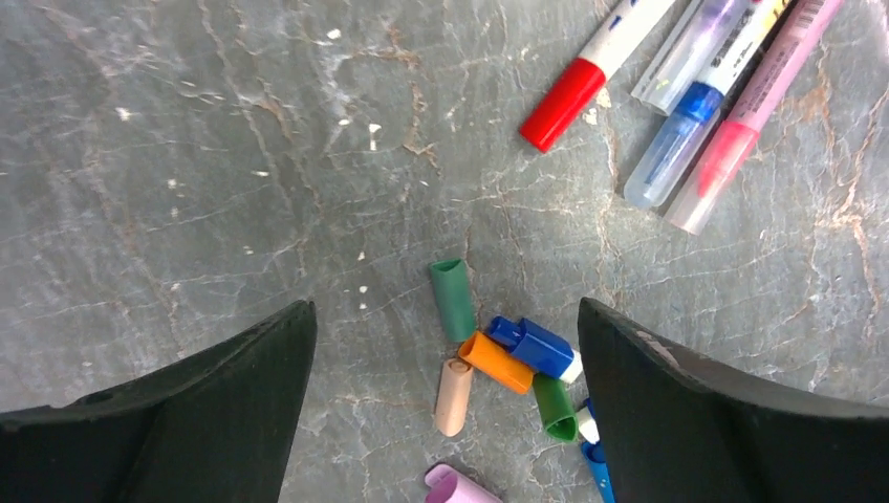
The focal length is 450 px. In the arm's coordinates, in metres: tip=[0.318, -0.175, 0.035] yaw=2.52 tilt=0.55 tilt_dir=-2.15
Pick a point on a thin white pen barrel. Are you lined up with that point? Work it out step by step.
Thin white pen barrel: at (631, 21)
Going straight down, the gripper lands at: (447, 287)
Offset right in the image ≈ 0.058 m
Offset up in the image ≈ 0.088 m
Image right, in the arm's axes = (cos(yaw), sin(yaw)) = (cos(2.52), sin(2.52)) = (-0.813, 0.582)
Image up, in the arm's axes = (-sin(yaw), cos(yaw)) = (-0.582, -0.813)
Move = offset right * image right + offset up * image up = 0.058 * (-0.813, 0.582) + 0.088 * (-0.582, -0.813) = (-0.098, -0.038) m
Goal = tip + move = (0.318, -0.175) + (-0.098, -0.038) = (0.220, -0.213) m
Length of the move = sqrt((-0.098)^2 + (-0.038)^2) = 0.105 m
Lined up (within 0.02 m)? 0.105 >= 0.02, so no
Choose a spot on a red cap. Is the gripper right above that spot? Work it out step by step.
Red cap: at (582, 81)
Going straight down, the gripper lands at: (447, 287)
Offset right in the image ≈ 0.043 m
Offset up in the image ≈ 0.070 m
Image right, in the arm's axes = (cos(yaw), sin(yaw)) = (cos(2.52), sin(2.52)) = (-0.813, 0.582)
Image up, in the arm's axes = (-sin(yaw), cos(yaw)) = (-0.582, -0.813)
Move = offset right * image right + offset up * image up = 0.043 * (-0.813, 0.582) + 0.070 * (-0.582, -0.813) = (-0.076, -0.032) m
Goal = tip + move = (0.318, -0.175) + (-0.076, -0.032) = (0.242, -0.207) m
Length of the move = sqrt((-0.076)^2 + (-0.032)^2) = 0.082 m
Lined up (within 0.02 m)? 0.082 >= 0.02, so no
